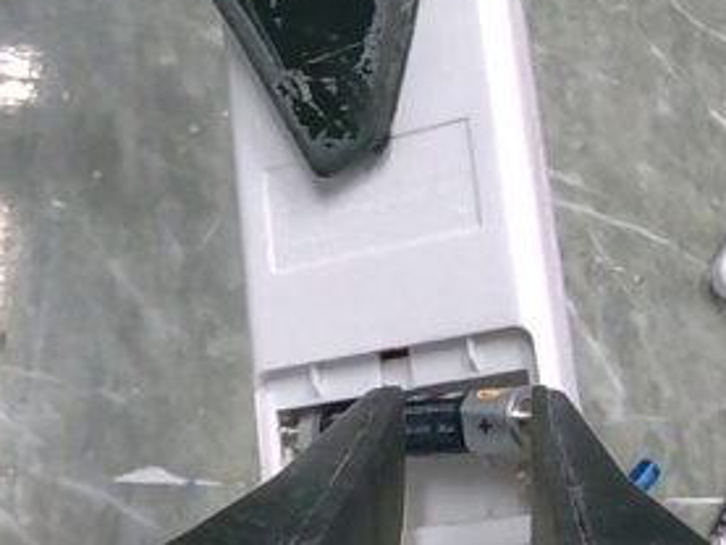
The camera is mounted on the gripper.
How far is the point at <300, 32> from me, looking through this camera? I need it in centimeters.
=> 17.3 cm
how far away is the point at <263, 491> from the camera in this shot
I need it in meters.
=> 0.107 m
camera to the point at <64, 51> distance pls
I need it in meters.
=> 0.458 m
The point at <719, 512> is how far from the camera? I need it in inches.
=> 17.2 in
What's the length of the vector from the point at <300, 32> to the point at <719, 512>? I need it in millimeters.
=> 345 mm
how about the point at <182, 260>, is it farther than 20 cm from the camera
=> yes
